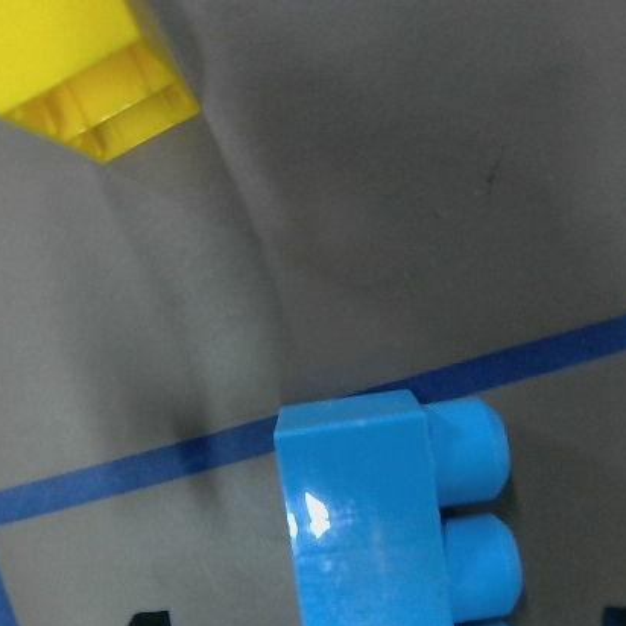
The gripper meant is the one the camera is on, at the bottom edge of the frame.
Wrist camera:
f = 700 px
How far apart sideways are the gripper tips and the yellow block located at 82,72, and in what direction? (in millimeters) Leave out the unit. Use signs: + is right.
-64
